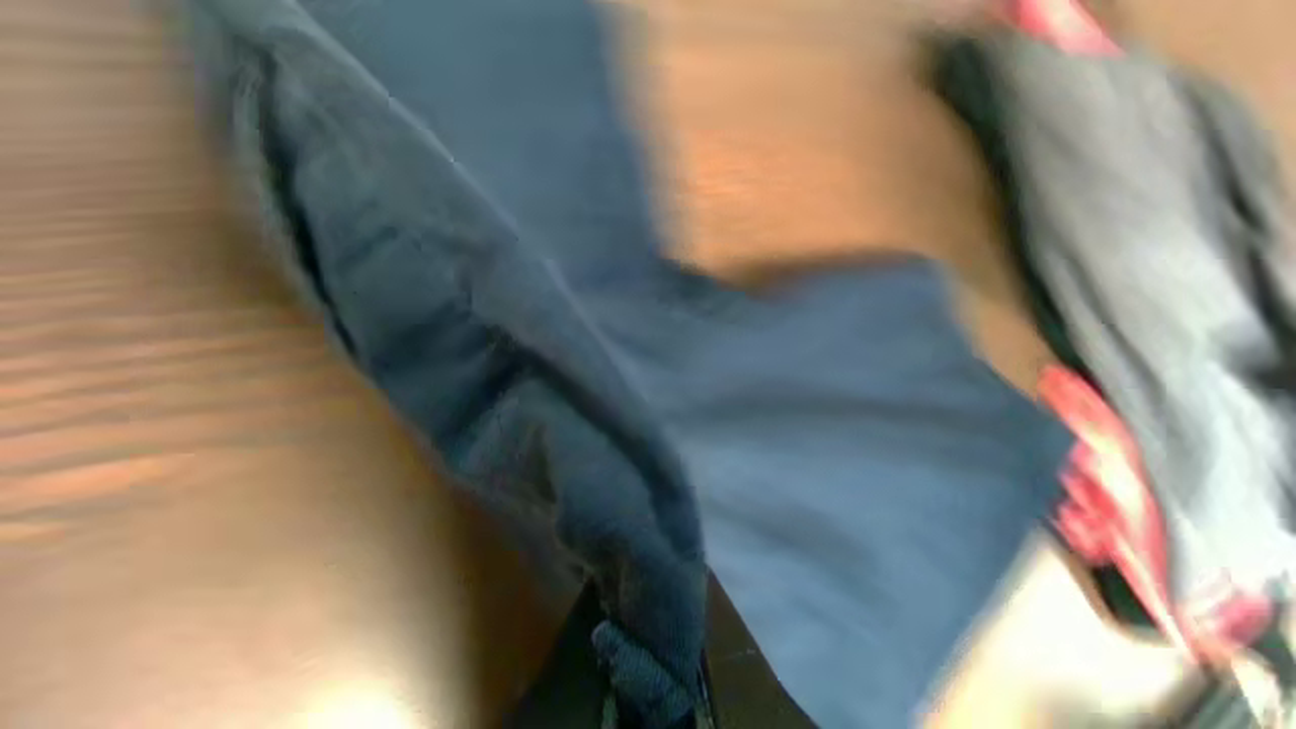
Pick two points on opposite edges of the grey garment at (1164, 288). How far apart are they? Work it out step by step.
Actual size: about 46.5 cm
Opposite edges: (1120, 57), (1221, 580)
Apparent size = sqrt((1221 - 1120)^2 + (580 - 57)^2) = 533 px
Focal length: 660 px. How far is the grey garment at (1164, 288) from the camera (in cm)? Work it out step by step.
Depth = focal length * actual size / apparent size = 660 * 46.5 / 533 = 57.6 cm
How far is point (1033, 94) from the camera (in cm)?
55.1
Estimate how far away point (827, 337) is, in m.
0.436
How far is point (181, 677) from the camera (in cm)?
25.6
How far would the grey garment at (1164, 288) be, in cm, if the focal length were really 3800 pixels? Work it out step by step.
Depth = focal length * actual size / apparent size = 3800 * 46.5 / 533 = 331.5 cm
